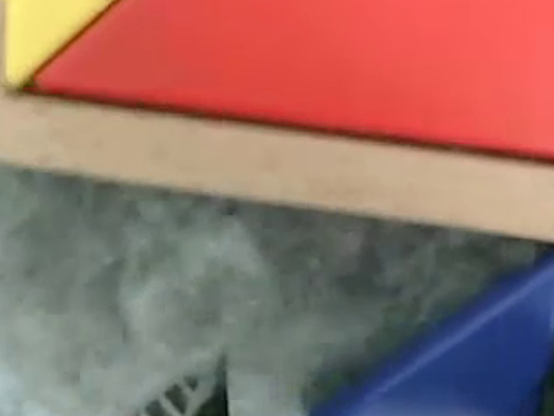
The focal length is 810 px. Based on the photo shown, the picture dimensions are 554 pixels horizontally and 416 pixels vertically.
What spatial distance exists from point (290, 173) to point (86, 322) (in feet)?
0.16

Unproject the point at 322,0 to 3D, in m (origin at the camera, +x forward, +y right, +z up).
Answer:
(0.099, 0.006, 0.025)

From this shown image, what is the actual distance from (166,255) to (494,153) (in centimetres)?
5.3

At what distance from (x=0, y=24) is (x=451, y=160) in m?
0.06

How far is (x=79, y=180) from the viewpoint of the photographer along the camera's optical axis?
12.6 centimetres

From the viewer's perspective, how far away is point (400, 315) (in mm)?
126

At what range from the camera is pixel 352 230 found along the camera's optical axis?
0.400 ft

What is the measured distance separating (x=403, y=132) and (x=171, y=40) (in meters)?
0.03

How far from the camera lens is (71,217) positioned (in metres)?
0.13

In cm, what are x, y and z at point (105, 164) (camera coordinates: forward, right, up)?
(11.1, -2.3, 0.6)

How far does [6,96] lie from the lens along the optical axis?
11.0 centimetres

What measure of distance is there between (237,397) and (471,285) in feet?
0.14

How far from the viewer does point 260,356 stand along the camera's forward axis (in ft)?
0.43

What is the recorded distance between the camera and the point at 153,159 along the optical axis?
10.9 cm

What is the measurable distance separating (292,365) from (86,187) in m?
0.04

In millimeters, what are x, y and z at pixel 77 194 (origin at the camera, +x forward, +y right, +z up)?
(127, -31, 2)

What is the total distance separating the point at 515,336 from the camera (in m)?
0.11

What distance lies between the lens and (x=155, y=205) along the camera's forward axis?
12.5 centimetres
